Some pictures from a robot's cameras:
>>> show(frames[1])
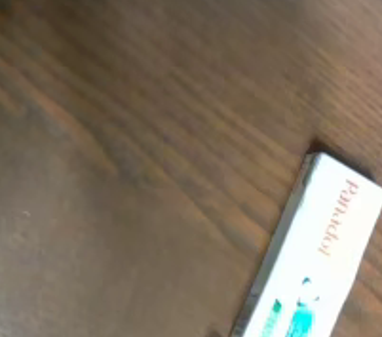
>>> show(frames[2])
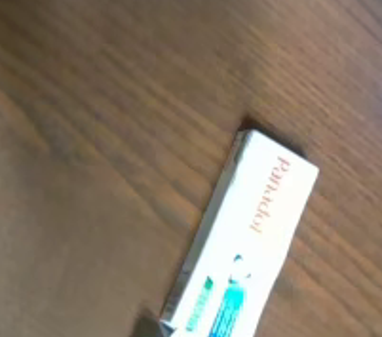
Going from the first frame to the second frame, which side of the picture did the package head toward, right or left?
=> Left
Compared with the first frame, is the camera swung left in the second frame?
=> No
